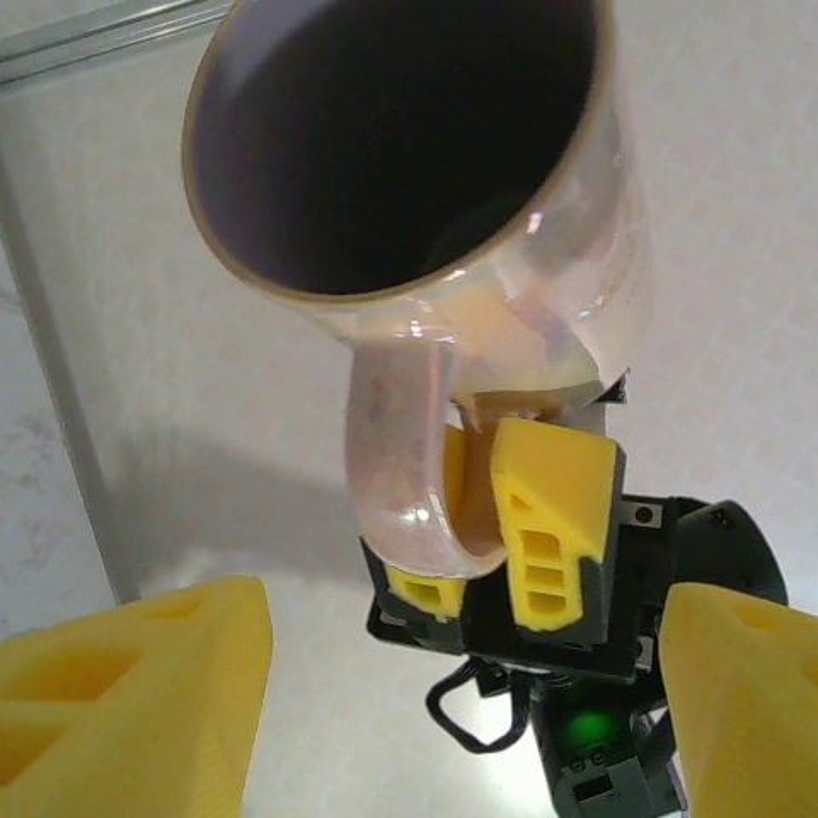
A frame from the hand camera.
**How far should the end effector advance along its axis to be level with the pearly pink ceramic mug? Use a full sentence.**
The approach depth from the fingertips to the pearly pink ceramic mug is about 0.128 metres.

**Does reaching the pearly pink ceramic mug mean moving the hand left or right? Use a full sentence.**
To line up with the pearly pink ceramic mug, the gripper must shift left.

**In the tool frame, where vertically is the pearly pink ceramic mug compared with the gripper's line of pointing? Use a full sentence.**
Aligning the fingers with the pearly pink ceramic mug, as seen in the wrist camera, takes a vertical move of 0.039 metres up.

